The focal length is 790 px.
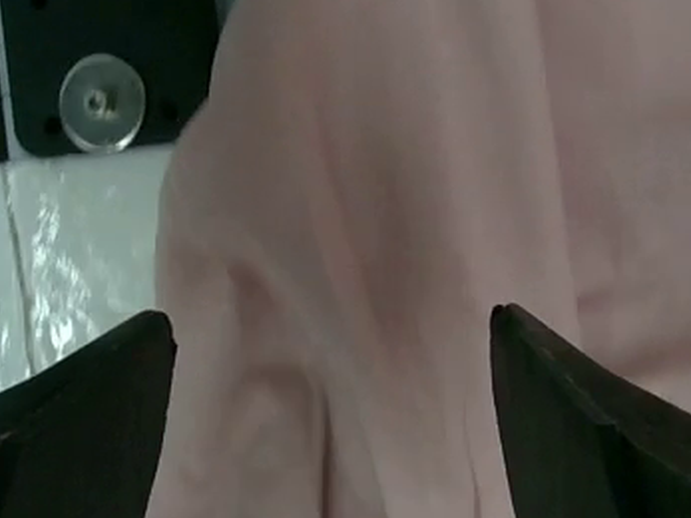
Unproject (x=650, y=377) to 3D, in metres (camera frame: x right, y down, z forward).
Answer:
(0.081, 0.032, 0.210)

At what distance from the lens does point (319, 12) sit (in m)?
0.226

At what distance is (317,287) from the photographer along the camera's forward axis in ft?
0.761

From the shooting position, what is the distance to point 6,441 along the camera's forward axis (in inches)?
3.42

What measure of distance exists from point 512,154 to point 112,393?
13.2cm

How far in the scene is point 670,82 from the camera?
0.204m

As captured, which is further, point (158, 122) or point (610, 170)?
point (158, 122)

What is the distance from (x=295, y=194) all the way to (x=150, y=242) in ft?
0.182

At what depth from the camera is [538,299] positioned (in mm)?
213

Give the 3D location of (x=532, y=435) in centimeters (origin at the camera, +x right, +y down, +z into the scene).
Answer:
(2.7, 2.6, 11.6)

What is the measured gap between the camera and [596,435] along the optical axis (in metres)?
0.086

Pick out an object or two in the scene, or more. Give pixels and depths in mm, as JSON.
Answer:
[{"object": "fabric", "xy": [594, 98], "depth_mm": 206}]

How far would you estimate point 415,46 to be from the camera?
0.217 m

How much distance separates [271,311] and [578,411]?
0.153 meters

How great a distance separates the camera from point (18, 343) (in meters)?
0.272

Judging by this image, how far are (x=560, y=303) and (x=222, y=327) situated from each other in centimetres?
10.1

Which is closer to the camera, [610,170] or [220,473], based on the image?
[610,170]

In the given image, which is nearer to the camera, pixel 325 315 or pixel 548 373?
pixel 548 373
